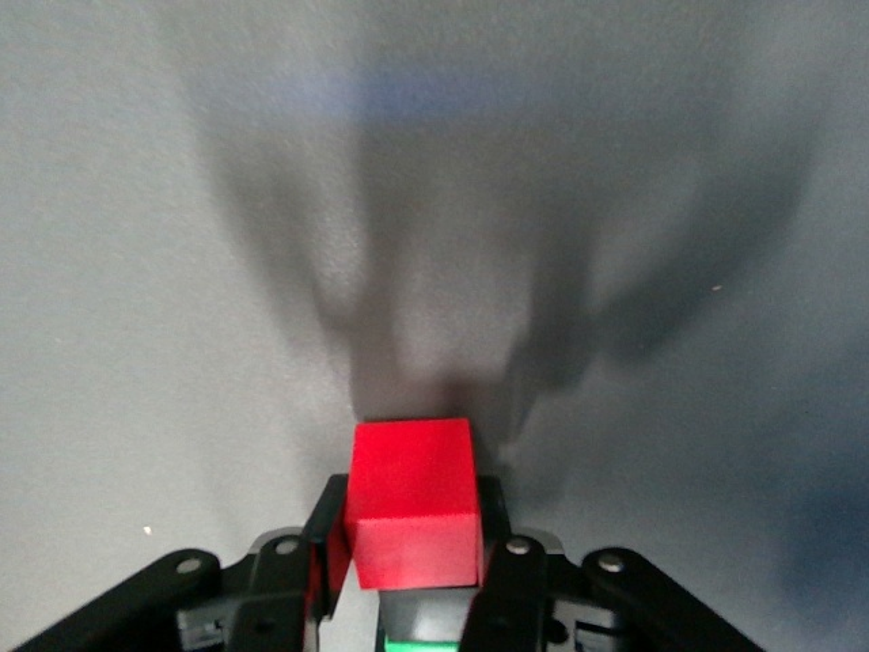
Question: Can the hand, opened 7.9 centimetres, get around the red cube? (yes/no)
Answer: yes

